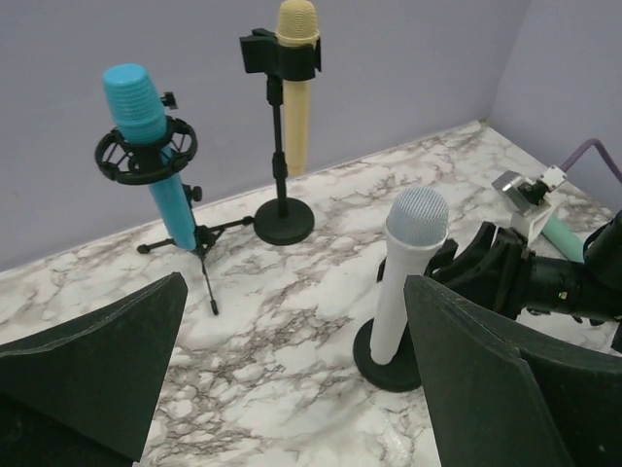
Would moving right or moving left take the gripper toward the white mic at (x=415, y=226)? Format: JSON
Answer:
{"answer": "right"}
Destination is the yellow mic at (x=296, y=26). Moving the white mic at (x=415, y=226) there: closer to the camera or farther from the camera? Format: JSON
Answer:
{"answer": "farther"}
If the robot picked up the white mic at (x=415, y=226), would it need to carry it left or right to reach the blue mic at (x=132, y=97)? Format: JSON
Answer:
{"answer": "left"}
